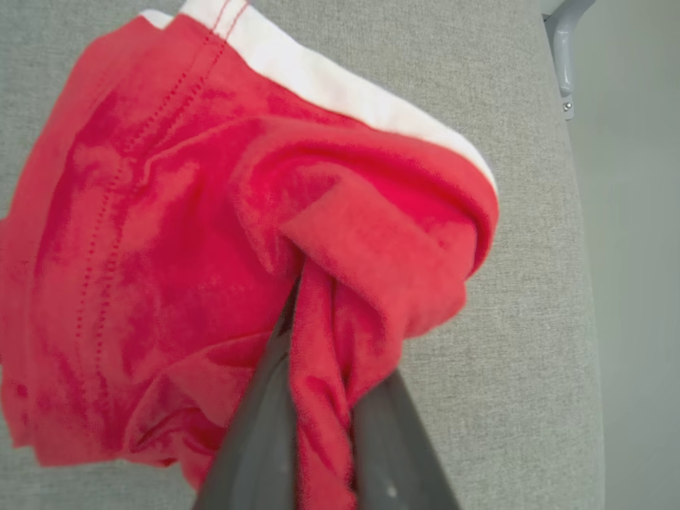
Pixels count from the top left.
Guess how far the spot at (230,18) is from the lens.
About 13.1 cm.

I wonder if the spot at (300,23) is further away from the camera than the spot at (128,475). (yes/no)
yes

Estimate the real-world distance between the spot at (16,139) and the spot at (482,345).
Just about 21.6 cm.

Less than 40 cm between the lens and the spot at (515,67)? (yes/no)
yes

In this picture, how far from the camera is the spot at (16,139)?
12.3 cm.

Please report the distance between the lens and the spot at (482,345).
Roughly 16.8 cm.

